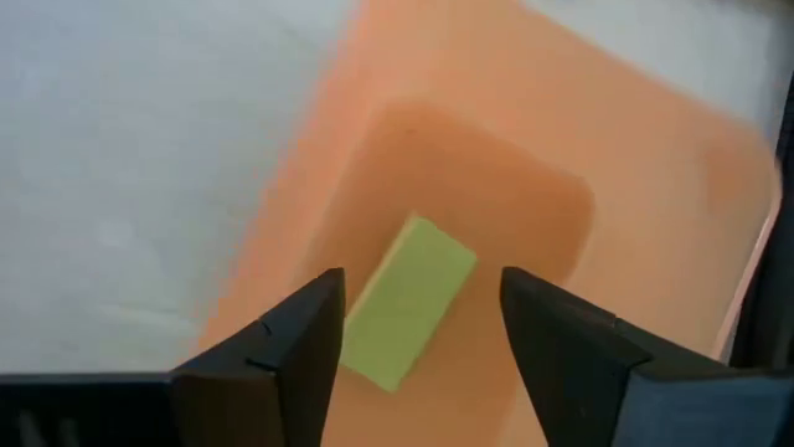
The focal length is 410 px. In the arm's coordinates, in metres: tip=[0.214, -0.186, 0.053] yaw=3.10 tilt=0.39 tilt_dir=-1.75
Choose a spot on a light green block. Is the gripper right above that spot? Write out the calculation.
Light green block: at (407, 302)
Going straight down, the gripper lands at: (416, 274)
Offset right in the picture ≈ -0.003 m
Offset up in the picture ≈ -0.010 m
Picture right, in the arm's axes = (cos(yaw), sin(yaw)) = (cos(3.10), sin(3.10)) = (-0.999, 0.042)
Picture up, in the arm's axes = (-sin(yaw), cos(yaw)) = (-0.042, -0.999)
Move = offset right × picture right + offset up × picture up = -0.003 × (-0.999, 0.042) + (-0.010) × (-0.042, -0.999) = (0.003, 0.010) m
Target = tip + move = (0.214, -0.186) + (0.003, 0.010) = (0.217, -0.176) m
Distance to move = √(0.003² + 0.010²) = 0.010 m
Lined up (within 0.02 m)? 0.010 < 0.02, so yes
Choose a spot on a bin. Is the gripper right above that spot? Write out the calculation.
Bin: at (498, 162)
Going straight down, the gripper lands at: (416, 274)
Offset right in the picture ≈ 0.039 m
Offset up in the picture ≈ 0.047 m
Picture right, in the arm's axes = (cos(yaw), sin(yaw)) = (cos(3.10), sin(3.10)) = (-0.999, 0.042)
Picture up, in the arm's axes = (-sin(yaw), cos(yaw)) = (-0.042, -0.999)
Move = offset right × picture right + offset up × picture up = 0.039 × (-0.999, 0.042) + 0.047 × (-0.042, -0.999) = (-0.041, -0.045) m
Target = tip + move = (0.214, -0.186) + (-0.041, -0.045) = (0.173, -0.231) m
Distance to move = √((-0.041)² + (-0.045)²) = 0.061 m
Lined up (within 0.02 m)? 0.061 ≥ 0.02, so no
